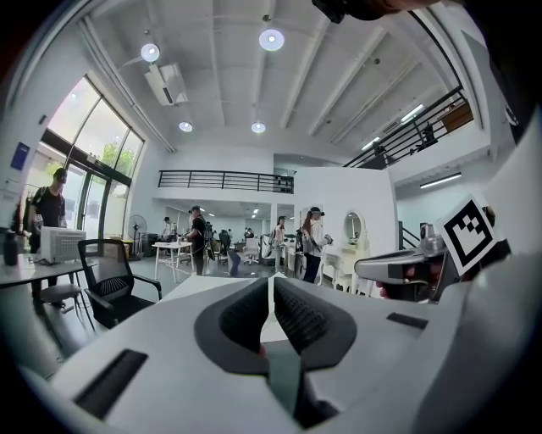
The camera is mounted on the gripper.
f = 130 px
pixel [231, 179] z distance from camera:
5.68 meters
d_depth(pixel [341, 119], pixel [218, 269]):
1.69 meters
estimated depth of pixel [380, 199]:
1.85 meters
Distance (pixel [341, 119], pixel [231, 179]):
6.49 meters
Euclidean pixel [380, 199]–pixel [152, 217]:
7.78 meters
